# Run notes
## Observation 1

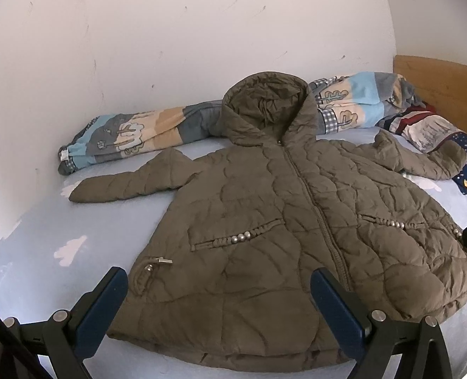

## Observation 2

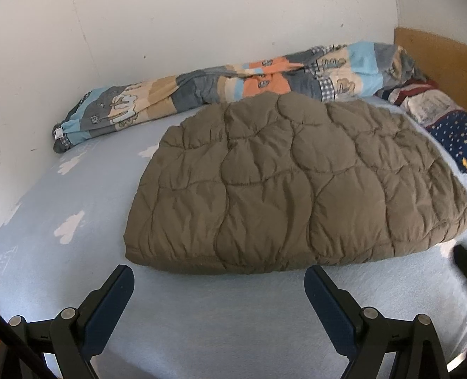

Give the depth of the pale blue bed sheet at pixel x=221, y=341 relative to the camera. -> around 19.4 cm
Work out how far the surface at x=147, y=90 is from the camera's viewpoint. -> around 80.6 cm
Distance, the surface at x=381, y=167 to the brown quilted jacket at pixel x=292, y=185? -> around 13.3 cm
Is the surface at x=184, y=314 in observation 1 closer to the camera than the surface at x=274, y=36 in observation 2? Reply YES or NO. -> YES
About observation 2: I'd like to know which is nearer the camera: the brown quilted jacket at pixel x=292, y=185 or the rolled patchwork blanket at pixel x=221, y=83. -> the brown quilted jacket
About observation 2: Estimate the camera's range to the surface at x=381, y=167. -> around 23.6 cm
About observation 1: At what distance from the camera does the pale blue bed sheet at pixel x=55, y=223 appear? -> around 42.4 cm
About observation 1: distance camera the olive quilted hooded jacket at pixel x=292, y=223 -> around 27.6 cm
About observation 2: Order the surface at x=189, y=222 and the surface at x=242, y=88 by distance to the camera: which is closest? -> the surface at x=189, y=222
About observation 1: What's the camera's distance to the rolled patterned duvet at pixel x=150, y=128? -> around 79.4 cm
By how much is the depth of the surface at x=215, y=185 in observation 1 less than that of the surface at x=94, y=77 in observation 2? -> 62.3 cm
